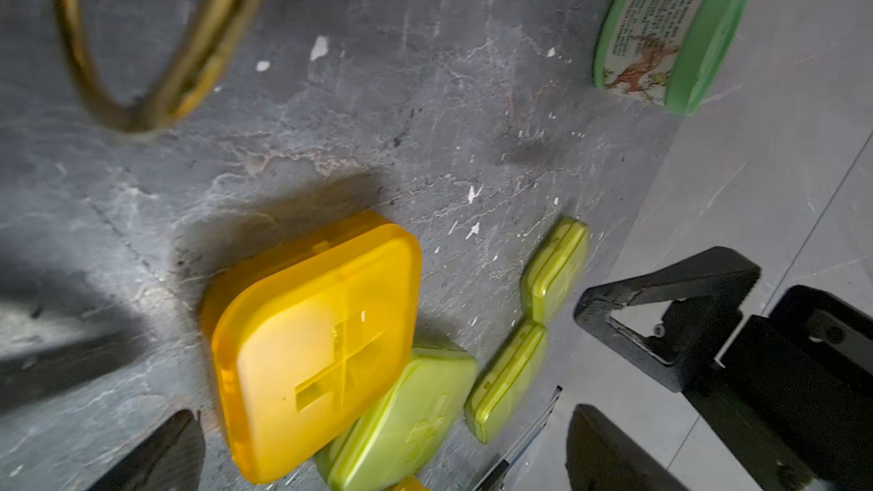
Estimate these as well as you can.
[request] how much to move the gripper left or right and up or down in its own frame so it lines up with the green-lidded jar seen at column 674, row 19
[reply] 14.5 cm right; 7.9 cm up
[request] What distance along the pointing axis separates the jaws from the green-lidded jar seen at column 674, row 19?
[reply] 15.3 cm
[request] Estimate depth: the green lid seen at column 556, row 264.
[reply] 28.3 cm
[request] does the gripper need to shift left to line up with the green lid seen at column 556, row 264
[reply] no
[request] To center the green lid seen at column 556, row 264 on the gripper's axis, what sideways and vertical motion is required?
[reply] 12.4 cm right; 7.2 cm down
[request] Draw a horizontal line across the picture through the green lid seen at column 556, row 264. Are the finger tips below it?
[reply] yes
